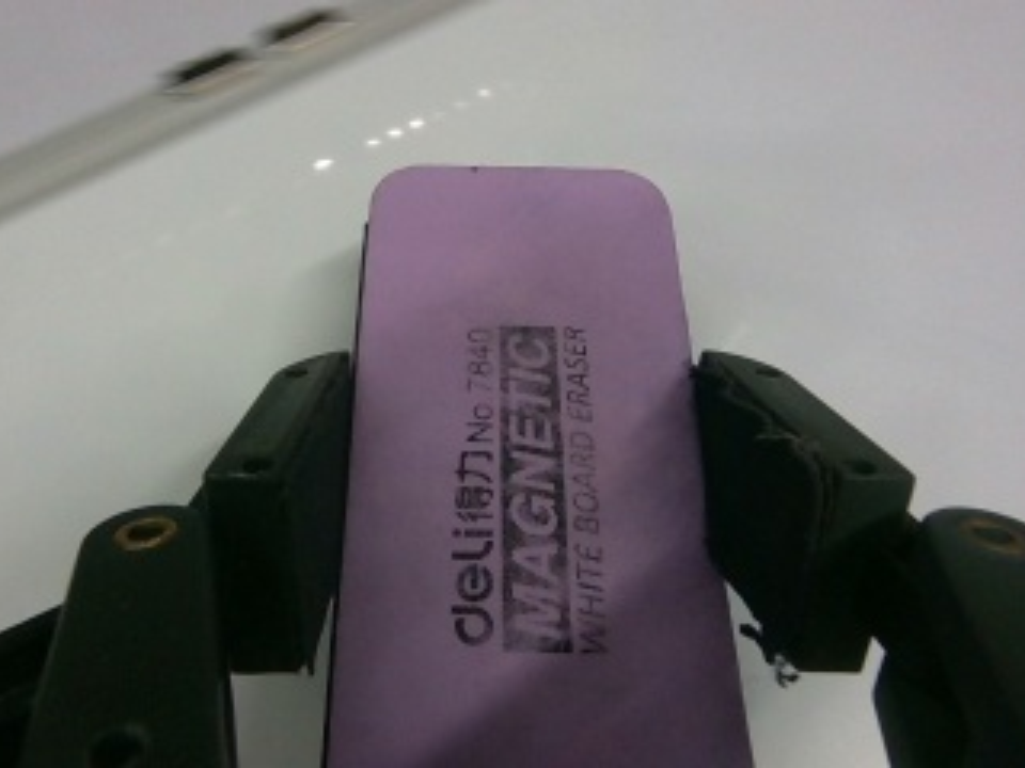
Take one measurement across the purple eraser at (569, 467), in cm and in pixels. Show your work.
Actual size ≈ 4.3 cm
Edge pixels: (353, 467), (699, 467)
Apparent size = 699 - 353 = 346 px
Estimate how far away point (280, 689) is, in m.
0.107
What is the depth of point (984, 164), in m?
0.157
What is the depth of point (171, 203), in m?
0.153
